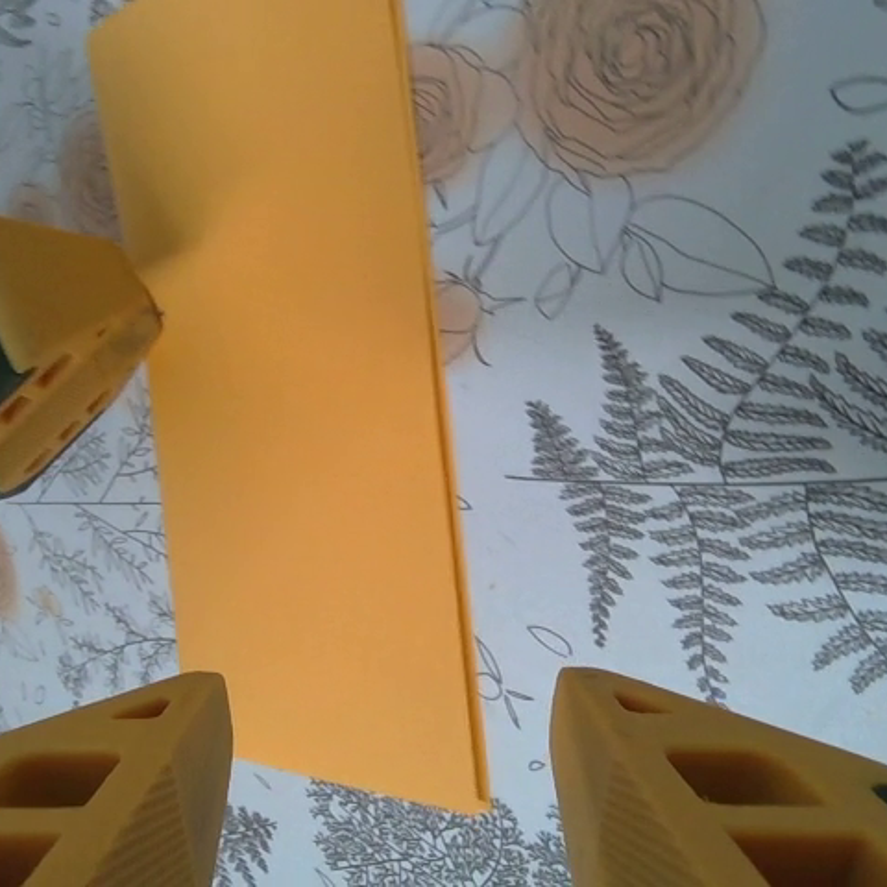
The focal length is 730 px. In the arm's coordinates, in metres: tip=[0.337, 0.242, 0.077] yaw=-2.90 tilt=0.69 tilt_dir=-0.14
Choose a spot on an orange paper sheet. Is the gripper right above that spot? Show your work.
Orange paper sheet: at (257, 115)
Spot straight below the gripper: (583, 563)
Error right in the image ≈ -0.079 m
Error up in the image ≈ 0.089 m
Image right, in the arm's axes = (cos(yaw), sin(yaw)) = (cos(-2.90), sin(-2.90)) = (-0.971, -0.239)
Image up, in the arm's axes = (-sin(yaw), cos(yaw)) = (0.239, -0.971)
Move = error right × image right + error up × image up = -0.079 × (-0.971, -0.239) + 0.089 × (0.239, -0.971) = (0.098, -0.068) m
Target = tip + move = (0.337, 0.242) + (0.098, -0.068) = (0.435, 0.174) m
Length of the move = √(0.098² + (-0.068)²) = 0.119 m
Lined up (within 0.02 m)? 0.119 ≥ 0.02, so no
